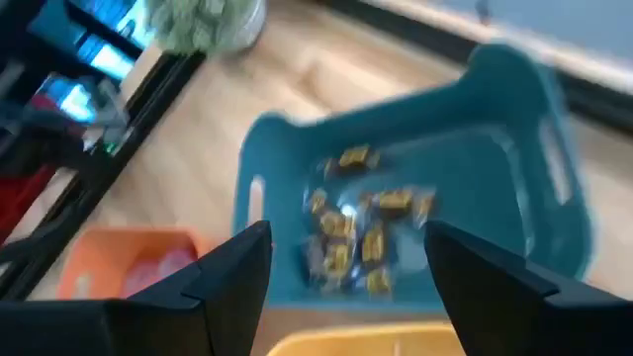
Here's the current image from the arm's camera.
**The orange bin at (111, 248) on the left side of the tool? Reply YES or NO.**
YES.

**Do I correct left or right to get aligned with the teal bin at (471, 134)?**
I'm going with right.

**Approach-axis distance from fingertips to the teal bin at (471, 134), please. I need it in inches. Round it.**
That'd be 6 in.

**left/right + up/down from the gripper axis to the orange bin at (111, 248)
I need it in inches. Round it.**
Move 9 in left and 5 in down.

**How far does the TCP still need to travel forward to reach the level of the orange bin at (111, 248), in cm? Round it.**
18 cm.

